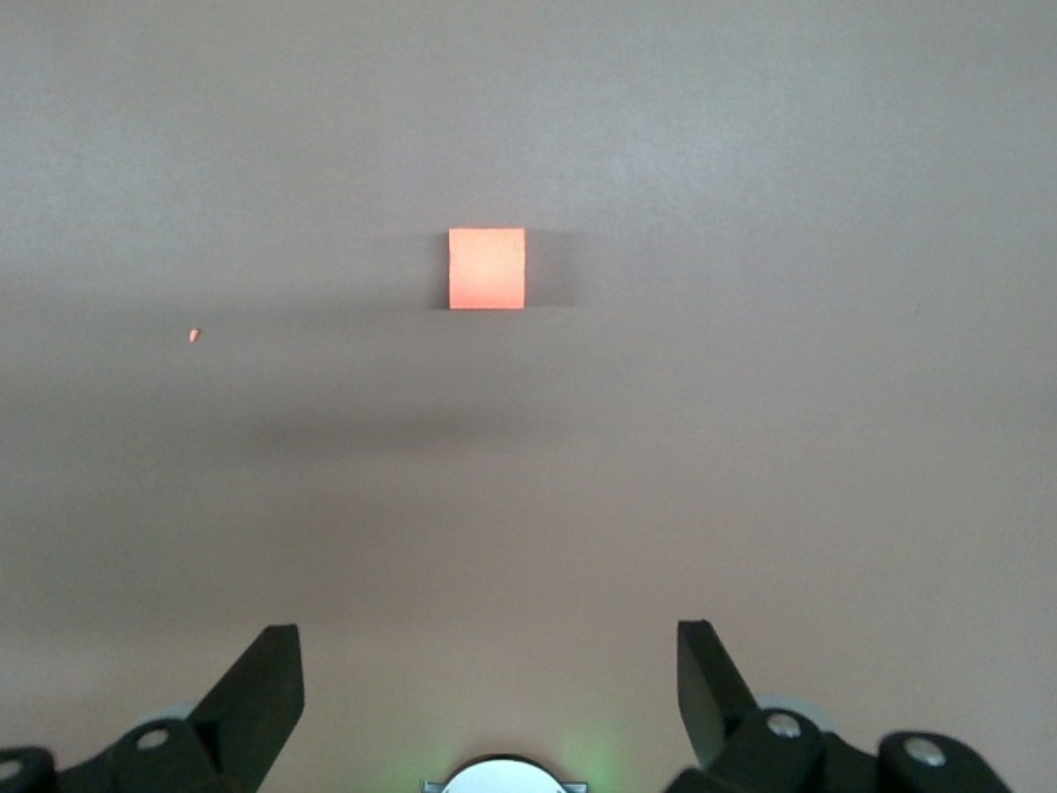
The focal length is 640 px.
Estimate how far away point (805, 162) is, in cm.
53.2
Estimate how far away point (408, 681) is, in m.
0.675
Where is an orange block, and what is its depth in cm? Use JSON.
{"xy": [486, 273], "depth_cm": 50.3}
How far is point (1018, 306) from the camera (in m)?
0.561
